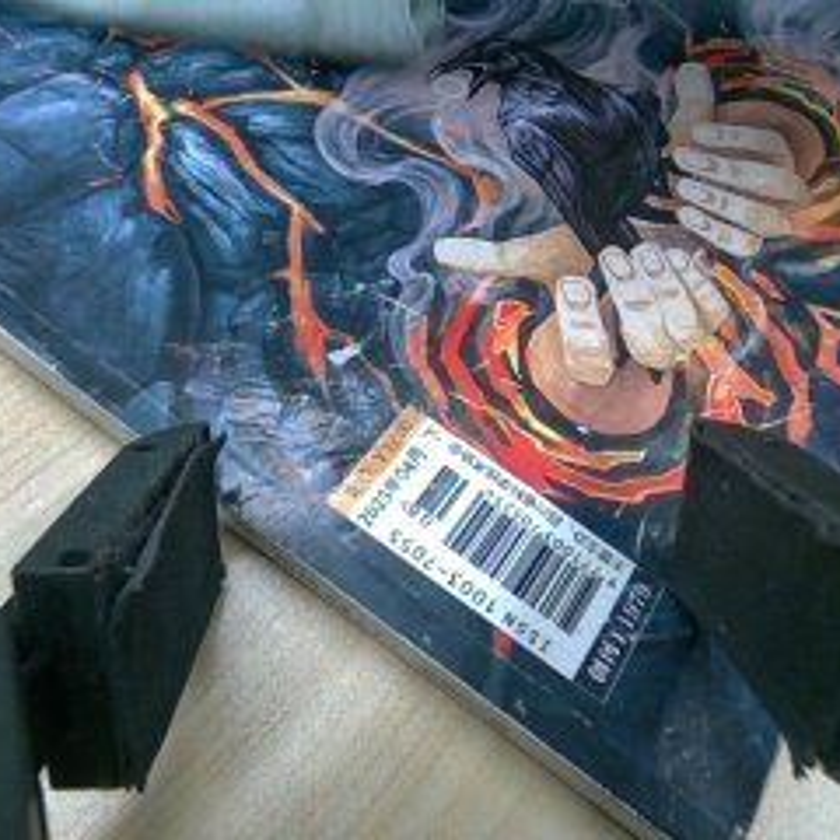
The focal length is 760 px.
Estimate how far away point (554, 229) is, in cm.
13.5
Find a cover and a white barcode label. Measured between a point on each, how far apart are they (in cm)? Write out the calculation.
Cover: at (614, 225), depth ~ 13.3 cm
White barcode label: at (442, 505), depth ~ 11.2 cm
Gap across the image ~ 5.6 cm
Depth gap = 13.3 - 11.2 = 2.1 cm
Straight-line distance = sqrt(gap across the image**2 + depth gap**2) = sqrt(5.6**2 + 2.1**2) = 6.0 cm
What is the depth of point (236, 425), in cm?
10.3
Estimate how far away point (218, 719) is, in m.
0.096
